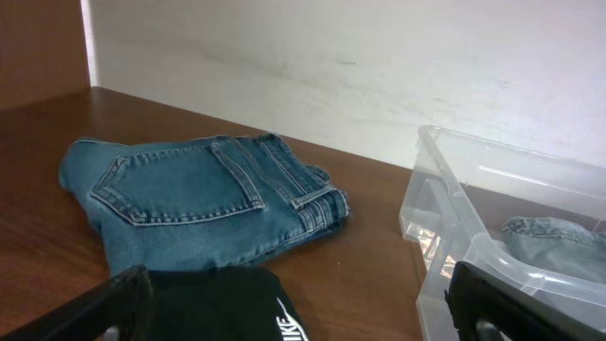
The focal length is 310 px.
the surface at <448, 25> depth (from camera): 50 cm
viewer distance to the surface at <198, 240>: 28 cm
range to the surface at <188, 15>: 58 cm
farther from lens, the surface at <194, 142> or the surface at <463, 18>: the surface at <463, 18>
